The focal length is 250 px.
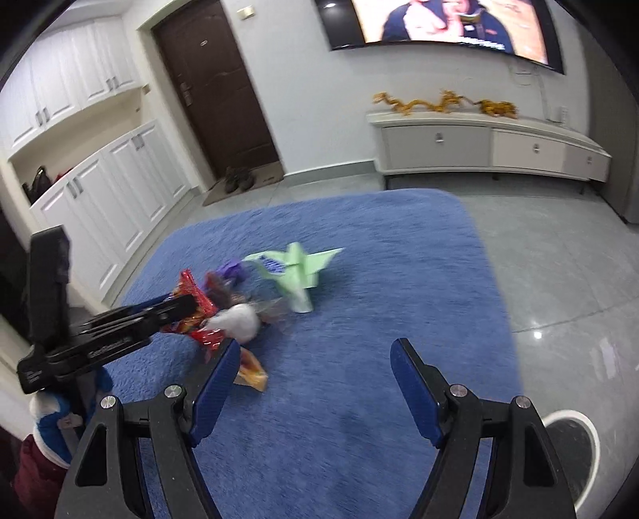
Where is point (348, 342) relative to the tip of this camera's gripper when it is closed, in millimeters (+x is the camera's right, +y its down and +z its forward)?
(28, 19, 76)

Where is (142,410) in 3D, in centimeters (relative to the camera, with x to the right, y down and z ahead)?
(-6.2, 4.8, 6.2)

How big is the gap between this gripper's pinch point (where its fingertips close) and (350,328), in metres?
0.090

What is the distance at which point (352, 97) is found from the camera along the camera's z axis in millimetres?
1085

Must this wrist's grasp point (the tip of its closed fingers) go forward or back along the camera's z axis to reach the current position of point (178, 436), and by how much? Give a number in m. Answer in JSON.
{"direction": "back", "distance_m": 0.077}

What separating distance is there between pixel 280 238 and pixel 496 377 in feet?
0.983

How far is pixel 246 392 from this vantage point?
19.5 cm

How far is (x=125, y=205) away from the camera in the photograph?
1359mm

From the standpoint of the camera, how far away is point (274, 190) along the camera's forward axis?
64.53 inches

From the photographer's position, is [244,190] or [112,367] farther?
[244,190]

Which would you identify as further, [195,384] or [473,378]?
[473,378]

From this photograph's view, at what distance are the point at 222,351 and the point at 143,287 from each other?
38.7 centimetres

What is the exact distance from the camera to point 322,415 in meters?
0.167

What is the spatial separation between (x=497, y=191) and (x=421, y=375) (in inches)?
57.44

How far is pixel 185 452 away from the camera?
4.7 centimetres

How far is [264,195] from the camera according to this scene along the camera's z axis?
5.338 feet

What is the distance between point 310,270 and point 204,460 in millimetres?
206

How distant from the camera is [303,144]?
4.487 feet

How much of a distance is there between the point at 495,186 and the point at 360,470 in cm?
151.5

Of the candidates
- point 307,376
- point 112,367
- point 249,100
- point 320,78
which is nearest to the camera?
point 307,376

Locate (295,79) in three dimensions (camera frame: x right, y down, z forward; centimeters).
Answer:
(-11.3, -111.3, 104.1)

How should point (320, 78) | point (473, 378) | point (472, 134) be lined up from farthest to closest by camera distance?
point (320, 78) → point (472, 134) → point (473, 378)

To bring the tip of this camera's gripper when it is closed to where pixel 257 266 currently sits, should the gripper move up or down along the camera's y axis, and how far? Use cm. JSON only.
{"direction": "up", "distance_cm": 4.9}

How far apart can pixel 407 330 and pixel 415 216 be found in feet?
0.539

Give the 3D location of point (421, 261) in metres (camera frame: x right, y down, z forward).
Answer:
(0.111, -0.017, 0.241)

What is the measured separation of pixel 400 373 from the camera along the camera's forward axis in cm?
9.9

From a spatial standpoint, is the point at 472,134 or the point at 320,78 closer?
the point at 472,134
